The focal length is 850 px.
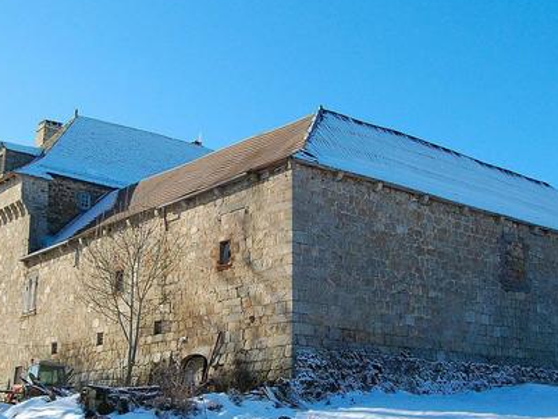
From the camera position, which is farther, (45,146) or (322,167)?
(45,146)

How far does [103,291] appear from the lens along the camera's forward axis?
76.4 ft

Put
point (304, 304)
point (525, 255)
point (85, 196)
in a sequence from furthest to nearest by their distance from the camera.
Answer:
point (85, 196) > point (525, 255) > point (304, 304)

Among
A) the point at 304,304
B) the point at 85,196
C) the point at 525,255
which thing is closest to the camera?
the point at 304,304

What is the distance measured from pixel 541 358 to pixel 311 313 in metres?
8.02

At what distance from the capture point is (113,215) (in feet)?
87.2

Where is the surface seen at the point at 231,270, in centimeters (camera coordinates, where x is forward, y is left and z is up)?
(1997, 112, -144)

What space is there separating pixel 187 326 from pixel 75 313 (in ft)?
19.2

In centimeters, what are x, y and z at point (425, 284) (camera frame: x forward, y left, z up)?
(2070, -353, -183)

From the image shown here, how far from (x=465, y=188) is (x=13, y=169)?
17.4m

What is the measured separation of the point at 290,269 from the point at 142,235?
6.08m

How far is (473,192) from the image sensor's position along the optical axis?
2395 cm

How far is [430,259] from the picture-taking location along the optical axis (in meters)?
21.0

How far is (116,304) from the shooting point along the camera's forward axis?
71.2 ft

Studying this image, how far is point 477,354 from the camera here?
69.8ft

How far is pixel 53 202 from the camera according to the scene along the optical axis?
98.8 feet

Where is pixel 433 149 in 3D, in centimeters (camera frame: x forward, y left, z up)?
(2656, -476, 184)

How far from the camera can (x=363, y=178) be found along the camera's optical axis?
20080 mm

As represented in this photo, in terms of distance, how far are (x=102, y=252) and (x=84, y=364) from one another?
3.34m

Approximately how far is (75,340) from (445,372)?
36.4 feet

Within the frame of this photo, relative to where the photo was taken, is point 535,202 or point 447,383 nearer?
point 447,383

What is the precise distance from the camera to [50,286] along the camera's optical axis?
1073 inches
